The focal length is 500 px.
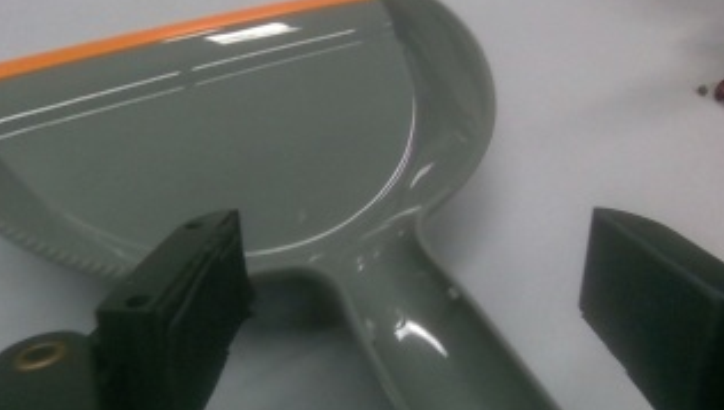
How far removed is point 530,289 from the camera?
159 mm

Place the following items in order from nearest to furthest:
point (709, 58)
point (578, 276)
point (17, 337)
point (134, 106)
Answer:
point (17, 337) < point (578, 276) < point (134, 106) < point (709, 58)

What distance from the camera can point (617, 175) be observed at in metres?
0.19

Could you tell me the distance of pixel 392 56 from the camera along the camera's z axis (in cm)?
22.0

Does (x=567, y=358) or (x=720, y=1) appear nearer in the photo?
(x=567, y=358)

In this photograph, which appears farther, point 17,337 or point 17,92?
point 17,92

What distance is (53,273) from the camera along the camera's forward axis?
0.483 ft

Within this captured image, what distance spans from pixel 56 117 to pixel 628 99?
0.23m

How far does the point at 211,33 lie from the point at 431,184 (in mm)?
116

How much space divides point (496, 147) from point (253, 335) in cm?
11.7

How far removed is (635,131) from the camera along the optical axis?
8.24 inches

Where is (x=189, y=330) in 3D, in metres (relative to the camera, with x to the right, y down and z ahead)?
(-0.024, 0.018, 0.070)

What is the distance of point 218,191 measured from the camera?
16.8cm

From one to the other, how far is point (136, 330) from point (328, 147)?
0.421 feet

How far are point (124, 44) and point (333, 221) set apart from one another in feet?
0.38

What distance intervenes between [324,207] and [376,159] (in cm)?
3.0

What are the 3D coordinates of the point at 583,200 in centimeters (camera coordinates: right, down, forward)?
(8.2, -0.2, 18.4)

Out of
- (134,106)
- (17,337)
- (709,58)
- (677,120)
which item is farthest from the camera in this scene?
(709,58)

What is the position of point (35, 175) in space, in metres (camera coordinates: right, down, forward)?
(-0.107, -0.010, 0.164)

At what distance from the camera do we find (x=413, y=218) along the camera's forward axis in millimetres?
166

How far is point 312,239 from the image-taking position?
16.2 centimetres

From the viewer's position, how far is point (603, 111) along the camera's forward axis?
0.707ft
